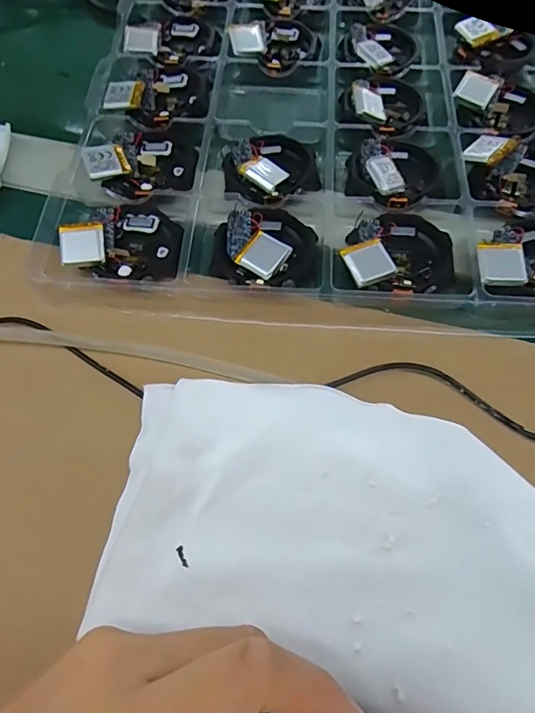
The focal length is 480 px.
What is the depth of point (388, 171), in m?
0.259
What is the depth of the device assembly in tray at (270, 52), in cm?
33.0
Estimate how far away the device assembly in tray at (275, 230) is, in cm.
24.9
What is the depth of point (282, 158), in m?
0.266
